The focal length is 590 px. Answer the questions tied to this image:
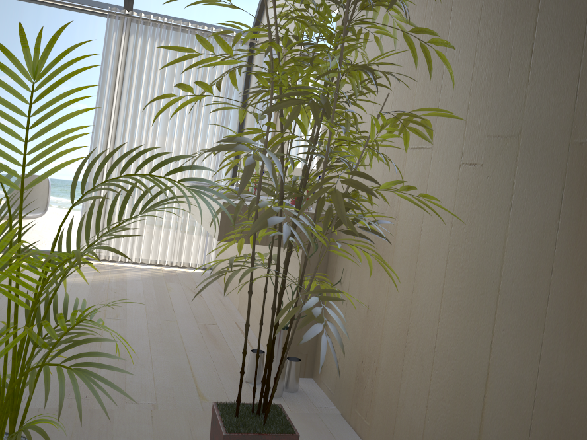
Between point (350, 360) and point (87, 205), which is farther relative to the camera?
point (87, 205)

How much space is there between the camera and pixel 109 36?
471cm

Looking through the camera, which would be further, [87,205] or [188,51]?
[87,205]

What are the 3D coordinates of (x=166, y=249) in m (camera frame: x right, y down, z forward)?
(-1.08, 0.25, 5.00)

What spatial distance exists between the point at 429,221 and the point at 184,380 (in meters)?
1.31

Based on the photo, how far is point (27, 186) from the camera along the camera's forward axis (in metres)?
1.29

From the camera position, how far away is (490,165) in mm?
1616

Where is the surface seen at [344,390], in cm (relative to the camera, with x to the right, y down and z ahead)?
(21, 69, 243)

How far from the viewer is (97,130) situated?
4757mm

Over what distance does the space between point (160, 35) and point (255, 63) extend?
833mm

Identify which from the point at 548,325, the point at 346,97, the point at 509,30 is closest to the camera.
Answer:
the point at 548,325

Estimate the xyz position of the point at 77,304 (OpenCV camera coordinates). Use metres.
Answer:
(-0.57, 0.22, 1.55)

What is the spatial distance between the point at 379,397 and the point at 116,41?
3813 mm

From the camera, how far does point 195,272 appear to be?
16.6 feet

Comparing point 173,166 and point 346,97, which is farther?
point 173,166

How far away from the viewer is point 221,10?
1471 cm

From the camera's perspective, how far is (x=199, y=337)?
126 inches

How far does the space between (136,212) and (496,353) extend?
3890 millimetres

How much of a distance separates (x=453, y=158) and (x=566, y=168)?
1.60ft

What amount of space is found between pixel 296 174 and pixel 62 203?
1246 cm

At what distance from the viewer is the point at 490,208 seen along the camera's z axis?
1.60 metres

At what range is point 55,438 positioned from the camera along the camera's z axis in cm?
192

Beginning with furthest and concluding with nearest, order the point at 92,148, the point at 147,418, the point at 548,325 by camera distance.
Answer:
the point at 92,148 → the point at 147,418 → the point at 548,325
